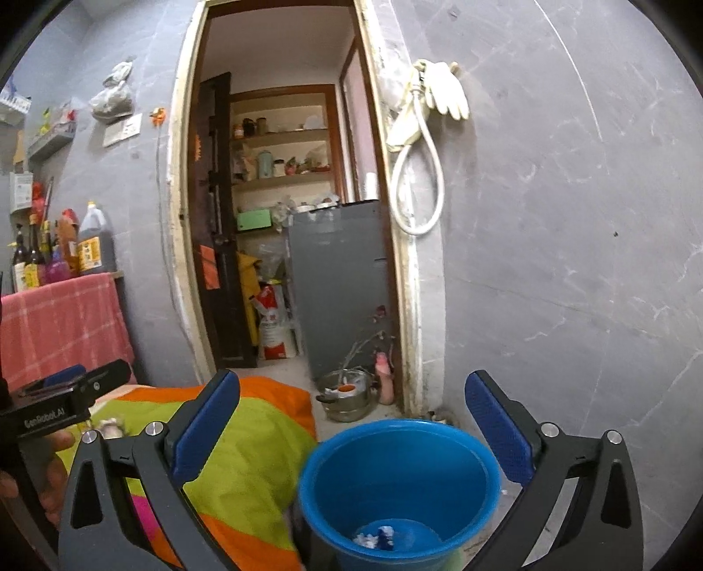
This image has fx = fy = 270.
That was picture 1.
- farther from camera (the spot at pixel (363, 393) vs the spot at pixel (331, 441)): spot at pixel (363, 393)
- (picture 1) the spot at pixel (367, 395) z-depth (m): 1.059
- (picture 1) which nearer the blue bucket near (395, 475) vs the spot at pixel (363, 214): blue bucket near (395, 475)
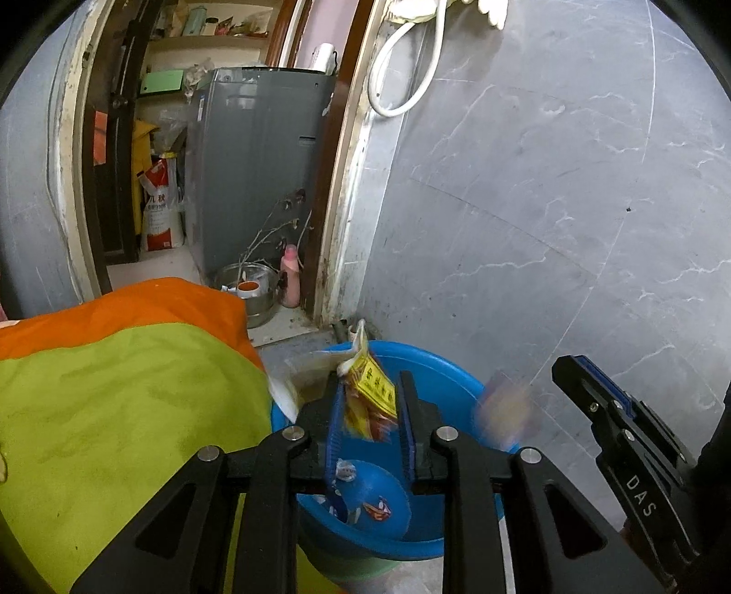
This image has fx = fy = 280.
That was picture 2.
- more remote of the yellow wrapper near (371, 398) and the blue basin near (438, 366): blue basin
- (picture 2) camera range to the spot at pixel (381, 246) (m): 0.840
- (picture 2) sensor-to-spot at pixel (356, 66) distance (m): 0.531
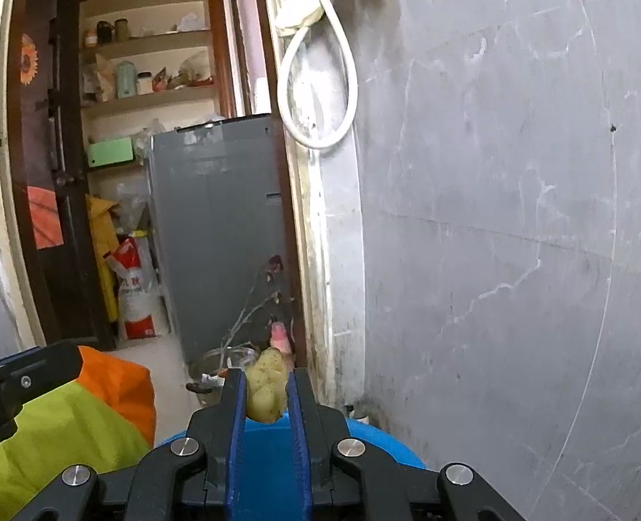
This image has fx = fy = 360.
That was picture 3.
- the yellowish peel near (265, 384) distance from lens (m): 0.116
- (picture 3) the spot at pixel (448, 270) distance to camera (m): 0.591
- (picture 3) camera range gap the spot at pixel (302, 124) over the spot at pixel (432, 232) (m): 0.152
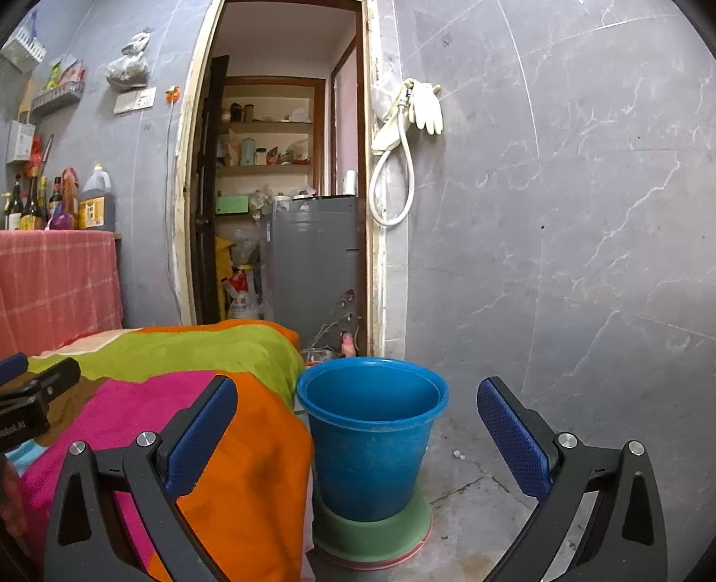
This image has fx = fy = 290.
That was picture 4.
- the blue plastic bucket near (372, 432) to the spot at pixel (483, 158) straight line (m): 0.714
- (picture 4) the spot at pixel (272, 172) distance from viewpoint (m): 2.113
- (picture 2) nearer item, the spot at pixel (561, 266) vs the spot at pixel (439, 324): spot at pixel (561, 266)
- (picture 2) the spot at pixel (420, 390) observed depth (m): 0.374
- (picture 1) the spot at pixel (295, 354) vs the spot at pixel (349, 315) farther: spot at pixel (295, 354)
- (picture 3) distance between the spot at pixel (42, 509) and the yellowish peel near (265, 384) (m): 0.084
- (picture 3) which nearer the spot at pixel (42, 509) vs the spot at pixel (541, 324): spot at pixel (42, 509)
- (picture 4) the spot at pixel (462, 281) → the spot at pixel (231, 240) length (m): 1.594
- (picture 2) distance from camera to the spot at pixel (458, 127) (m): 0.528
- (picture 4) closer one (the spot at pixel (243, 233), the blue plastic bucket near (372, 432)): blue plastic bucket near (372, 432)
